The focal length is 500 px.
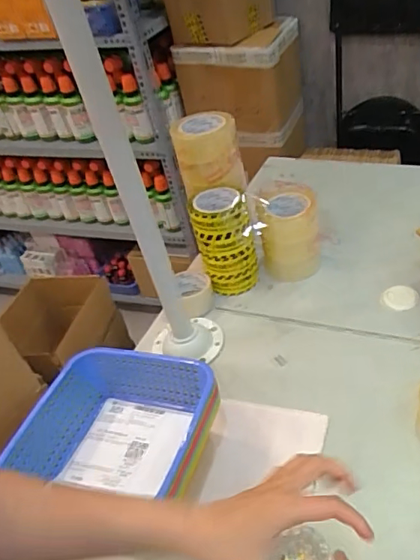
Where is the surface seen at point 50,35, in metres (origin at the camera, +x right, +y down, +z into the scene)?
(-0.396, -0.628, 1.362)

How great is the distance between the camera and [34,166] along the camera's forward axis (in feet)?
5.969

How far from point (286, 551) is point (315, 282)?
612 millimetres

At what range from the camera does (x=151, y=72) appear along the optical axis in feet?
4.578

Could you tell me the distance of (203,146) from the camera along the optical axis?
3.102 feet

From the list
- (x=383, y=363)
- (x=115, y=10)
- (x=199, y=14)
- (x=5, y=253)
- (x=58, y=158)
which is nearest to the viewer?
(x=383, y=363)

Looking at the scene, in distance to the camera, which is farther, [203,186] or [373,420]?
[203,186]

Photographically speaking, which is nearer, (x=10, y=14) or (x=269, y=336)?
(x=269, y=336)

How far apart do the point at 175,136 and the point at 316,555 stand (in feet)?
2.491

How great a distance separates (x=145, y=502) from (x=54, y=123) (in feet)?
4.909

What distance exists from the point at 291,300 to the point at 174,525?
595 mm

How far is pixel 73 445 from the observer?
0.736m

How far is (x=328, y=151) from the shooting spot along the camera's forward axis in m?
1.490

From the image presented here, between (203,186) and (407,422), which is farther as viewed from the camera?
(203,186)

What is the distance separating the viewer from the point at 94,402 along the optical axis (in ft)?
2.525

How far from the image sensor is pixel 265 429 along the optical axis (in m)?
0.738

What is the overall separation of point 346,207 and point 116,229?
38.28 inches

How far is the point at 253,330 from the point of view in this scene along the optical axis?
2.991 feet

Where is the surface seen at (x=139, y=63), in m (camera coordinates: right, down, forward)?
(-0.174, -0.564, 1.343)

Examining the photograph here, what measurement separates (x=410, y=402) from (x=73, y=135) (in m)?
1.360

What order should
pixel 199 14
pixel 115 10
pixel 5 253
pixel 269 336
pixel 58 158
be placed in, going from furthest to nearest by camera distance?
1. pixel 5 253
2. pixel 58 158
3. pixel 199 14
4. pixel 115 10
5. pixel 269 336

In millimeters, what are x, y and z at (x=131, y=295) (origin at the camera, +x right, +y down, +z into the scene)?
(-283, 60, 1973)

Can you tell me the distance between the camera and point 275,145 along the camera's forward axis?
4.875 ft
